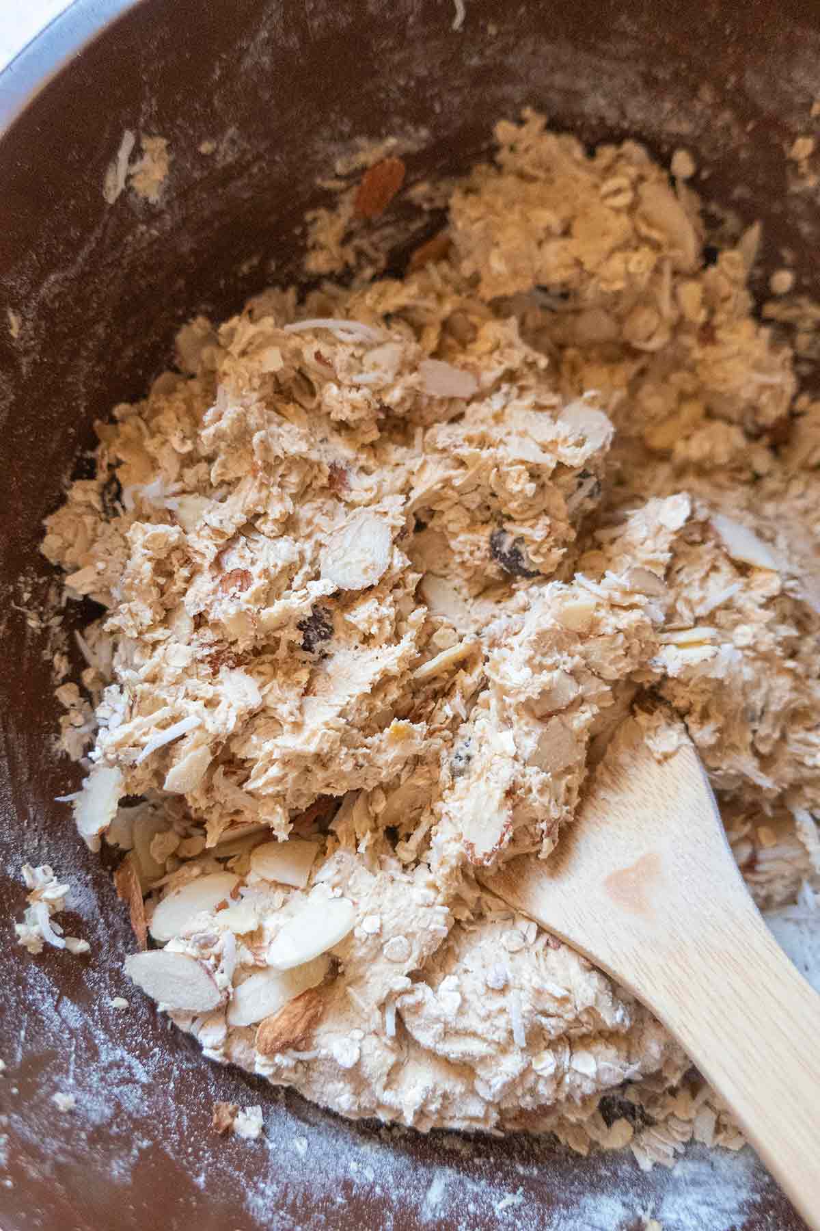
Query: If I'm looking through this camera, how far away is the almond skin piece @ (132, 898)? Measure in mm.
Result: It's 220 mm away.
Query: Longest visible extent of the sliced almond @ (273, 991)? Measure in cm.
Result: Roughly 2.0 cm at its longest.
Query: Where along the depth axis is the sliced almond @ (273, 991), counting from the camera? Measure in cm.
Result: I'd estimate 20.9 cm.
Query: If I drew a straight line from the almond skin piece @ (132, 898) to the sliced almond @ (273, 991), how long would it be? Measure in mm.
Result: Best guess: 32 mm.
